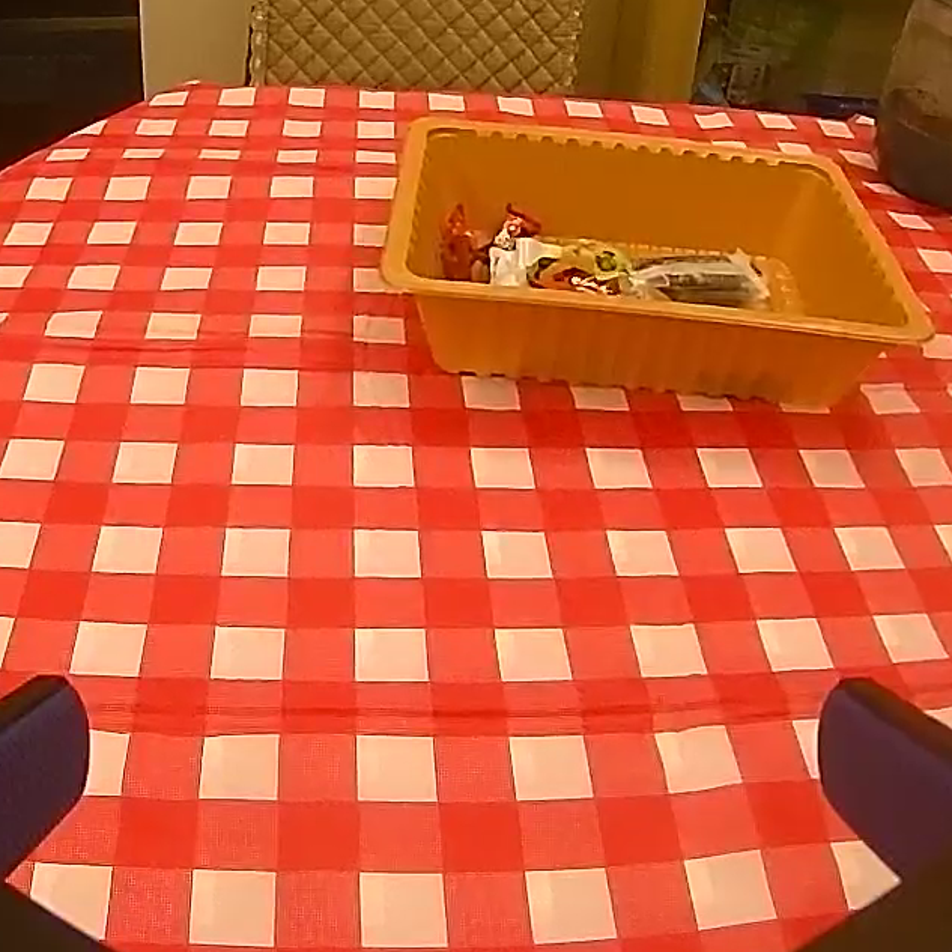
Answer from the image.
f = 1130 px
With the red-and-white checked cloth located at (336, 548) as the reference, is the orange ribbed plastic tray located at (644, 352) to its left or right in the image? Right.
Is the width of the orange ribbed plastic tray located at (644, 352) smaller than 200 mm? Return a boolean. False
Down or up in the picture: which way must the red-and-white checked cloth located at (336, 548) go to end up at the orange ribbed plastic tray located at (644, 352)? Up.
